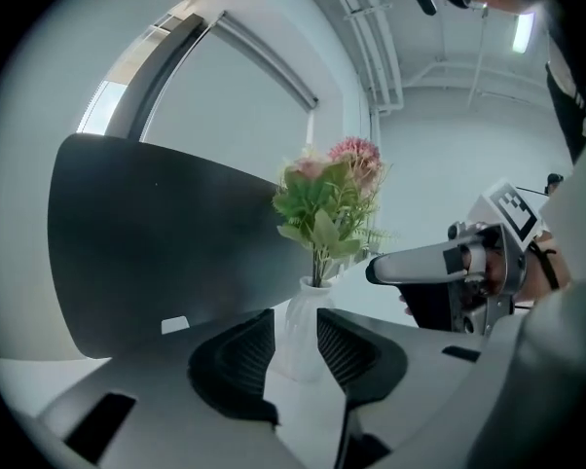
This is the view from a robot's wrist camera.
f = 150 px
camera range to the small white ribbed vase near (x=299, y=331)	132 millimeters
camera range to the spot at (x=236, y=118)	404 millimeters
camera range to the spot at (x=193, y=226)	147 millimeters
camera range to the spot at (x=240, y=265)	202 millimeters
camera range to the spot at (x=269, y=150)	542 millimeters
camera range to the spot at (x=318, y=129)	720 millimeters
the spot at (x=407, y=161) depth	1451 millimeters
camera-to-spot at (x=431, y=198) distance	1328 millimeters
